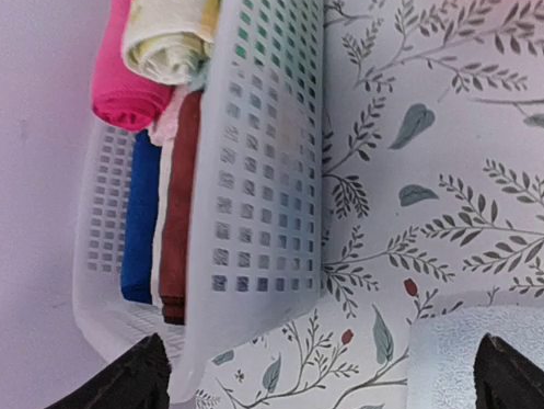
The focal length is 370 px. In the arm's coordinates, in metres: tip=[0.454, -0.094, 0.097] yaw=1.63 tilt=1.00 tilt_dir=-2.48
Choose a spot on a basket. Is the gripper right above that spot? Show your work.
Basket: at (254, 260)
Going straight down, the gripper lands at: (451, 328)
Gap right in the image ≈ -0.062 m
Gap up in the image ≈ 0.034 m
Image right, in the arm's axes = (cos(yaw), sin(yaw)) = (cos(1.63), sin(1.63)) = (-0.059, 0.998)
Image up, in the arm's axes = (-sin(yaw), cos(yaw)) = (-0.998, -0.059)
Move = gap right × image right + gap up × image up = -0.062 × (-0.059, 0.998) + 0.034 × (-0.998, -0.059) = (-0.030, -0.064) m
Goal = tip + move = (0.454, -0.094) + (-0.030, -0.064) = (0.424, -0.158) m
Distance to move = √((-0.030)² + (-0.064)²) = 0.071 m
Lined up (within 0.02 m)? 0.071 ≥ 0.02, so no
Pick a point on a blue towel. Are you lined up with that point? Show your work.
Blue towel: at (142, 205)
Going straight down, the gripper lands at: (451, 328)
Gap right in the image ≈ -0.223 m
Gap up in the image ≈ 0.082 m
Image right, in the arm's axes = (cos(yaw), sin(yaw)) = (cos(1.63), sin(1.63)) = (-0.059, 0.998)
Image up, in the arm's axes = (-sin(yaw), cos(yaw)) = (-0.998, -0.059)
Move = gap right × image right + gap up × image up = -0.223 × (-0.059, 0.998) + 0.082 × (-0.998, -0.059) = (-0.069, -0.227) m
Goal = tip + move = (0.454, -0.094) + (-0.069, -0.227) = (0.385, -0.321) m
Distance to move = √((-0.069)² + (-0.227)²) = 0.237 m
Lined up (within 0.02 m)? 0.237 ≥ 0.02, so no
